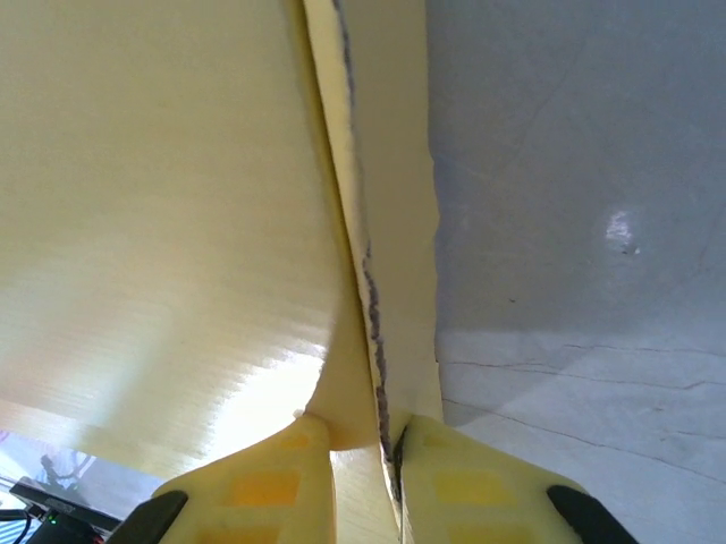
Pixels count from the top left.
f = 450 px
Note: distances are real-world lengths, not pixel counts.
distance from pixel (268, 51) to pixel (677, 343) is roughly 9 centimetres
Pixel (268, 51) sits 7 centimetres from the camera.
The distance from the camera to pixel (677, 343) is 8 centimetres.
The estimated depth of pixel (229, 145) from the camera is 8 centimetres.
Pixel (229, 145) lies at a distance from pixel (179, 499) of about 6 centimetres.
